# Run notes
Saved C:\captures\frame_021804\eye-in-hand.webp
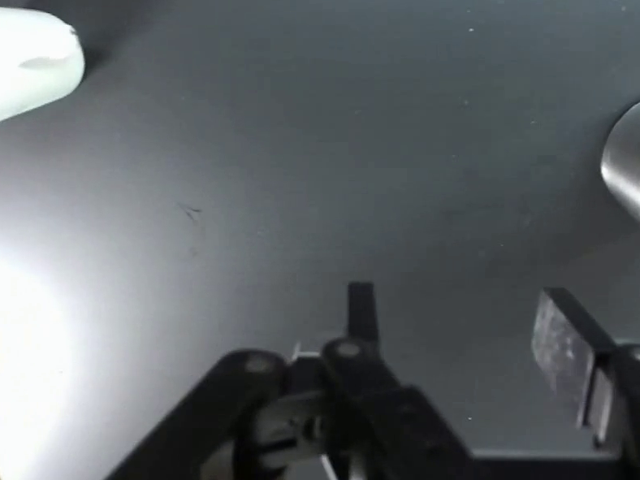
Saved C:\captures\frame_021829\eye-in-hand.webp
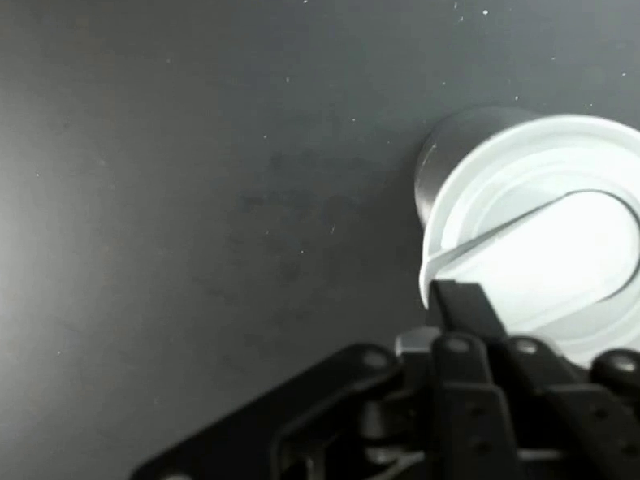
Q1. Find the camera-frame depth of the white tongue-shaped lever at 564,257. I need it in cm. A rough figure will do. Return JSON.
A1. {"answer_cm": 18}

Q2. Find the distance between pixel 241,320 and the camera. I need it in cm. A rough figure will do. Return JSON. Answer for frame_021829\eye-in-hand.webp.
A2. {"answer_cm": 47}

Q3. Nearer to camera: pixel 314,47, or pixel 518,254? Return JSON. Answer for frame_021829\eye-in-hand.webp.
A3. {"answer": "pixel 518,254"}

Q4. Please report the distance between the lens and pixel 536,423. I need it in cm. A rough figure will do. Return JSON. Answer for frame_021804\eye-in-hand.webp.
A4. {"answer_cm": 56}

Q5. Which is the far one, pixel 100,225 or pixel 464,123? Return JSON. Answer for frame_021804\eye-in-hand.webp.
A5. {"answer": "pixel 100,225"}

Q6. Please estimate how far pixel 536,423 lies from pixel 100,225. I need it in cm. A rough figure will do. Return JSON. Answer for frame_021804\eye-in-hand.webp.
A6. {"answer_cm": 46}

